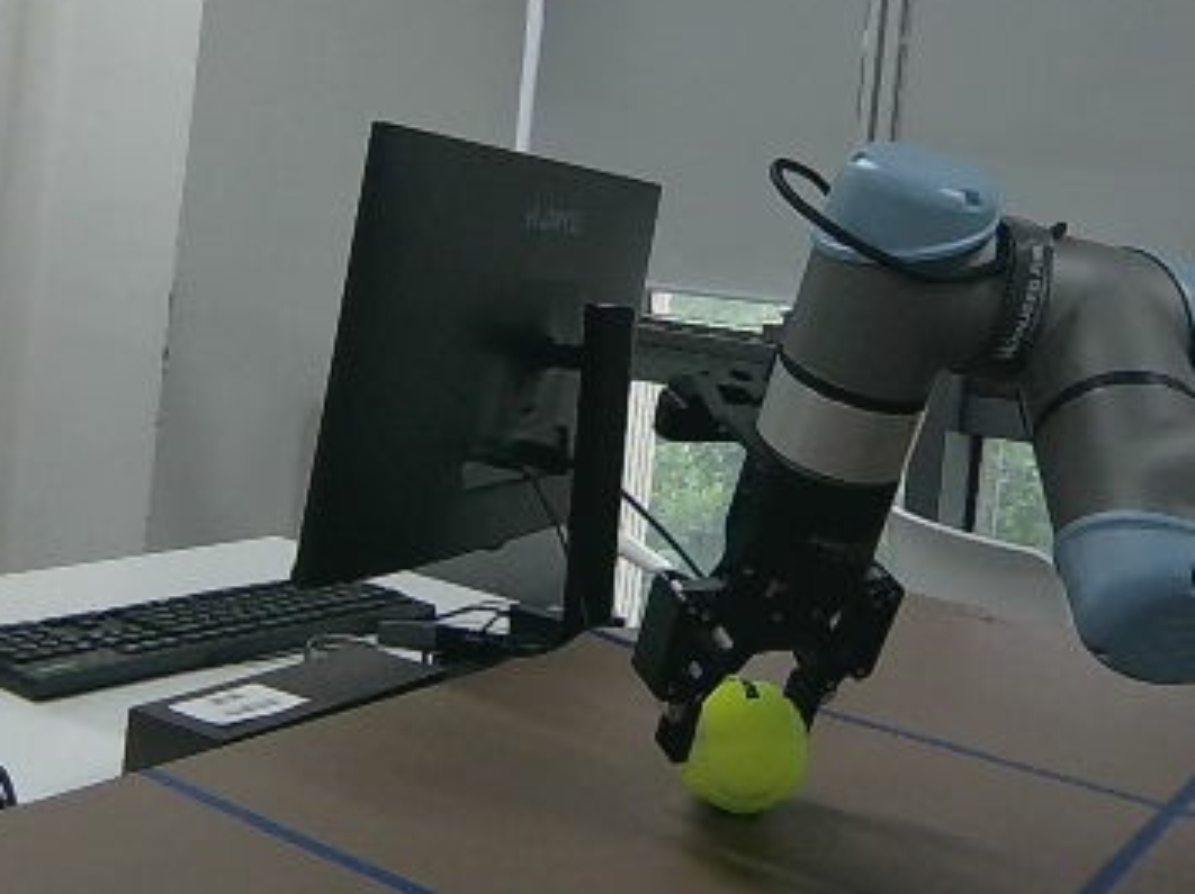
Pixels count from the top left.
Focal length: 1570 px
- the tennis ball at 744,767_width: 0.06 m
